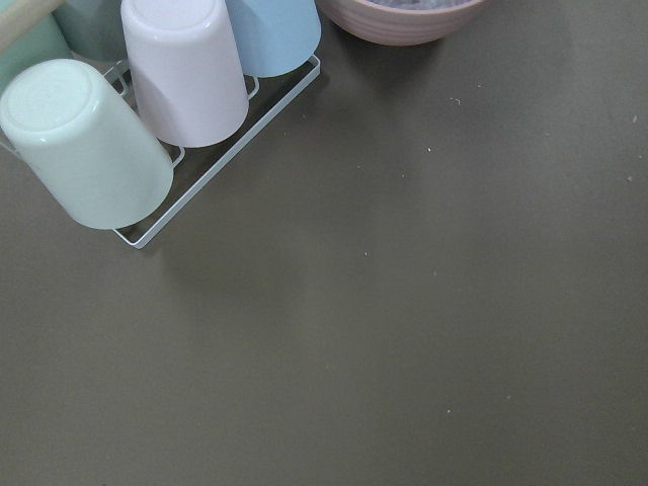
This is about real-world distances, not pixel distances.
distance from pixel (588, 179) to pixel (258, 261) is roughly 30 cm
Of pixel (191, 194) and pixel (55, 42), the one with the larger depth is pixel (191, 194).
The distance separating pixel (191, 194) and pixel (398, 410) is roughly 24 cm.
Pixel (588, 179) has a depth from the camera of 41 cm.
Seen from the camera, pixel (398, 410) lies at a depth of 36 cm.
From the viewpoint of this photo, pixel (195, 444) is 36 cm away.
